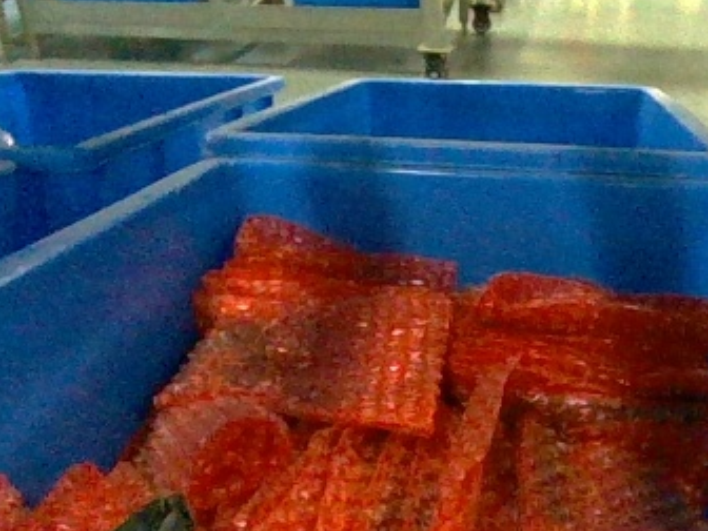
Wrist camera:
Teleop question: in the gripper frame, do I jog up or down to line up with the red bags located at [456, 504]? Down.
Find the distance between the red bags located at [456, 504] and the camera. 32.5 centimetres.
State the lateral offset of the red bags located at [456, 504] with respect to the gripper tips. 0.8 centimetres left.
